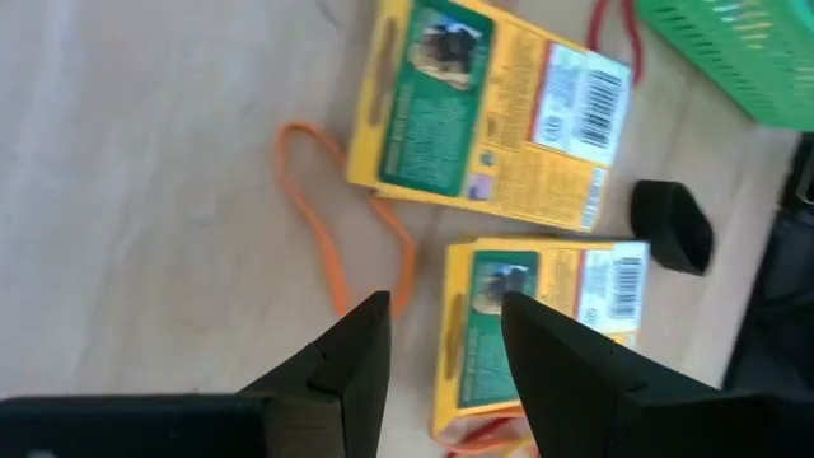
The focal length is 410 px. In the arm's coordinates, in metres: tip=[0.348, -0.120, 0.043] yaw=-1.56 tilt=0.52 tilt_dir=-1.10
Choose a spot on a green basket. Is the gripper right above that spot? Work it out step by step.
Green basket: pixel (745, 51)
Going straight down, the gripper lands at: (382, 272)
Gap right in the picture ≈ 0.145 m
Gap up in the picture ≈ 0.085 m
Picture right, in the arm's axes = (cos(yaw), sin(yaw)) = (cos(-1.56), sin(-1.56)) = (0.011, -1.000)
Picture up, in the arm's axes = (-sin(yaw), cos(yaw)) = (1.000, 0.011)
Move = gap right × picture right + gap up × picture up = 0.145 × (0.011, -1.000) + 0.085 × (1.000, 0.011) = (0.087, -0.144) m
Target = tip + move = (0.348, -0.120) + (0.087, -0.144) = (0.435, -0.264) m
Distance to move = √(0.087² + (-0.144)²) = 0.168 m
Lined up (within 0.02 m)? 0.168 ≥ 0.02, so no
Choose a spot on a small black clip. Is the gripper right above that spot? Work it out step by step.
Small black clip: pixel (672, 225)
Going straight down, the gripper lands at: (382, 272)
Gap right in the picture ≈ 0.138 m
Gap up in the picture ≈ 0.013 m
Picture right, in the arm's axes = (cos(yaw), sin(yaw)) = (cos(-1.56), sin(-1.56)) = (0.011, -1.000)
Picture up, in the arm's axes = (-sin(yaw), cos(yaw)) = (1.000, 0.011)
Move = gap right × picture right + gap up × picture up = 0.138 × (0.011, -1.000) + 0.013 × (1.000, 0.011) = (0.015, -0.138) m
Target = tip + move = (0.348, -0.120) + (0.015, -0.138) = (0.363, -0.258) m
Distance to move = √(0.015² + (-0.138)²) = 0.139 m
Lined up (within 0.02 m)? 0.139 ≥ 0.02, so no
